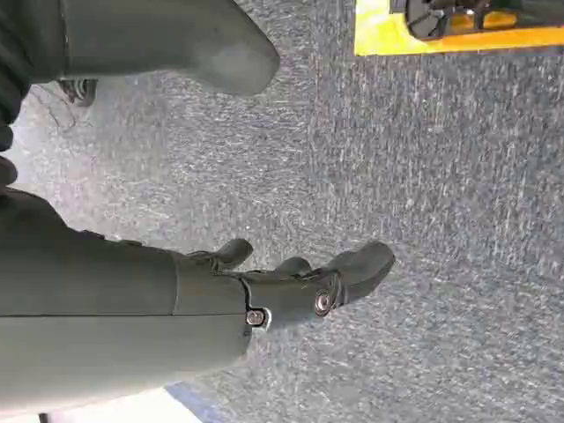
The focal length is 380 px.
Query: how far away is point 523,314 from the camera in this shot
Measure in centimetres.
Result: 49.0 centimetres
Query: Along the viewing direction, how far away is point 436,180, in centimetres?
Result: 53.6 centimetres
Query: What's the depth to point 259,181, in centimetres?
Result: 75.9 centimetres
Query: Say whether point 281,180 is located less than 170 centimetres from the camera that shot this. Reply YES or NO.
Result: YES
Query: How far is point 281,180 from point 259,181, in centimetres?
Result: 5.9 centimetres
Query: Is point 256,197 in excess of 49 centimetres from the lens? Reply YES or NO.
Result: YES
